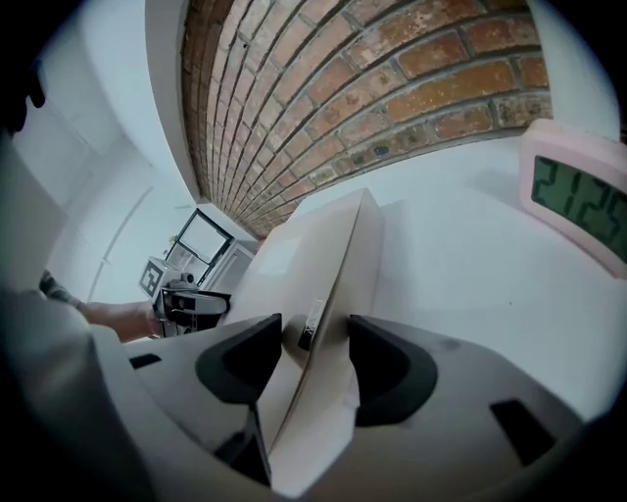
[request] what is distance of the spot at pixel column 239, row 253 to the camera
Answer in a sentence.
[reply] The spot at pixel column 239, row 253 lies at roughly 159.8 centimetres from the camera.
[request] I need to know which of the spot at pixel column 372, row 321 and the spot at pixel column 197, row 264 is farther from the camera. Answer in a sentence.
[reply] Of the pair the spot at pixel column 372, row 321 and the spot at pixel column 197, row 264, the one farther out is the spot at pixel column 197, row 264.
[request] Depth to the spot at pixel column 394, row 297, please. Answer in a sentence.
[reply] The estimated depth of the spot at pixel column 394, row 297 from the camera is 13.4 centimetres.
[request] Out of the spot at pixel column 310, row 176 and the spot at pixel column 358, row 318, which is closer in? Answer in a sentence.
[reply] Between the spot at pixel column 310, row 176 and the spot at pixel column 358, row 318, the one more in the foreground is the spot at pixel column 358, row 318.
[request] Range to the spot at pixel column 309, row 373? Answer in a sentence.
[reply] The spot at pixel column 309, row 373 is at a depth of 9.3 centimetres.
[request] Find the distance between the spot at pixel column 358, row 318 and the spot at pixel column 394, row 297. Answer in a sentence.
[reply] The estimated distance from the spot at pixel column 394, row 297 to the spot at pixel column 358, row 318 is 5.8 centimetres.
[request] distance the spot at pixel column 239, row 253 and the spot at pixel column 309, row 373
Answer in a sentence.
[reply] Taking depth into account, the spot at pixel column 239, row 253 and the spot at pixel column 309, row 373 are 173.3 centimetres apart.
